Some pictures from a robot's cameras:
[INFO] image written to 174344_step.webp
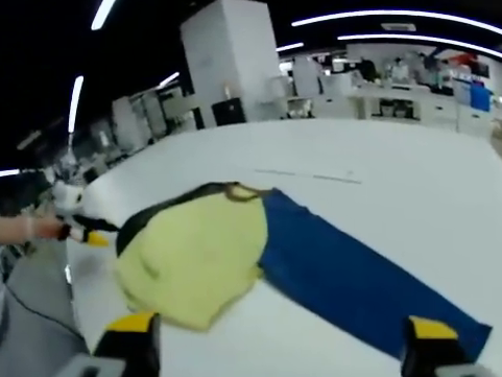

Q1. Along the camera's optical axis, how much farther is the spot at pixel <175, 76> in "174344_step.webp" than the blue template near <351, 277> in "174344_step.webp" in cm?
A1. 503.2

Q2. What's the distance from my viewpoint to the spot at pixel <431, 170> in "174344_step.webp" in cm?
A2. 40.6

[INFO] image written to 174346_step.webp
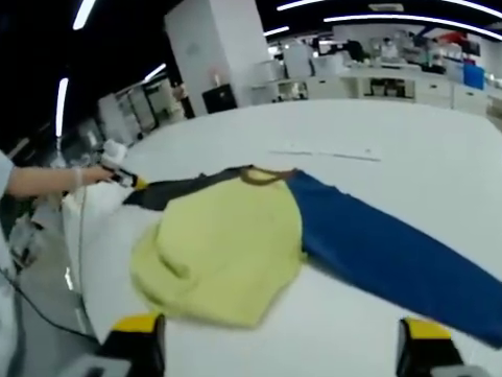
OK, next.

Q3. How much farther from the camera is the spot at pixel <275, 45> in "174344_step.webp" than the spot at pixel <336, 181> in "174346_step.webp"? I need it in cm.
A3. 258.8

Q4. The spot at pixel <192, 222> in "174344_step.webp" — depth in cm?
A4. 44.2

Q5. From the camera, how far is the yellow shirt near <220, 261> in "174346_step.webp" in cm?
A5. 29.7

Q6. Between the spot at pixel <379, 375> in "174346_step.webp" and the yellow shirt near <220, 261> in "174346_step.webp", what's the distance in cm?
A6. 24.6

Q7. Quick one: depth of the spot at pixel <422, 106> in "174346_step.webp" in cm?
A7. 67.4

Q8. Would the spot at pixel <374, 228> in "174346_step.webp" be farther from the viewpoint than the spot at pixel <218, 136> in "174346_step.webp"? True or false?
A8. false

